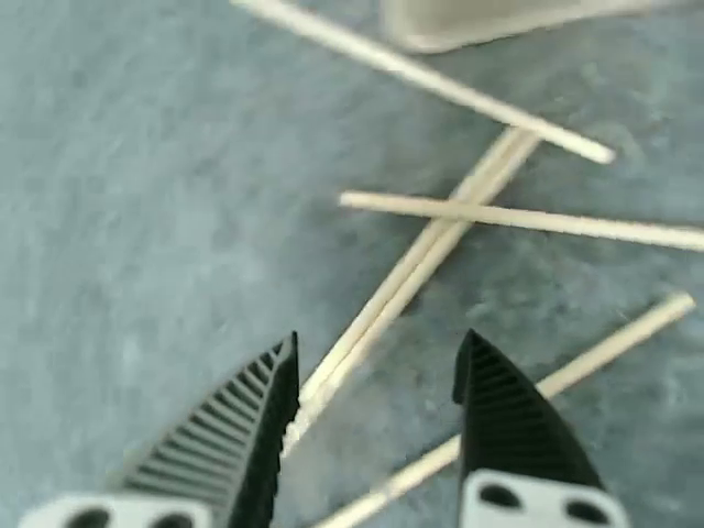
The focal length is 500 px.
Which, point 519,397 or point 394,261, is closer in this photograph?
point 519,397

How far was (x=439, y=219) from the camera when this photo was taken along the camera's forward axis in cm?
16.8

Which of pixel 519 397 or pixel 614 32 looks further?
pixel 614 32

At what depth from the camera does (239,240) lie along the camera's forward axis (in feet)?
0.591

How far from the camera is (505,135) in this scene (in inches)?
6.47

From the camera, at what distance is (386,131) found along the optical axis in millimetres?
172

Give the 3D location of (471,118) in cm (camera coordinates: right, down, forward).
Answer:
(4.3, -4.8, 16.8)

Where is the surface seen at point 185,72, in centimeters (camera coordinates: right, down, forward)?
(-5.6, -6.7, 17.9)

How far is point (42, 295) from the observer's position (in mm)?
191

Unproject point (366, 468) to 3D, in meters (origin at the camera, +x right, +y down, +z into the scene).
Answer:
(0.008, 0.073, 0.176)

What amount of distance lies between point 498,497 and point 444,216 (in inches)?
4.23

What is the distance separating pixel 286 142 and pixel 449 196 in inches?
2.35

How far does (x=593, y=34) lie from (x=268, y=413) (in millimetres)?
151

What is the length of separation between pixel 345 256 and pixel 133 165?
8.5 centimetres

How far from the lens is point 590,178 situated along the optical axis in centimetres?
16.3

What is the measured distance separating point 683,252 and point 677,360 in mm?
35

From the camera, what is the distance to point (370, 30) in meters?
0.169

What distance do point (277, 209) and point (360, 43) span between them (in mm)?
63

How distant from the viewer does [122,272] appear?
186mm

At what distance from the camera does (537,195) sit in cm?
16.4
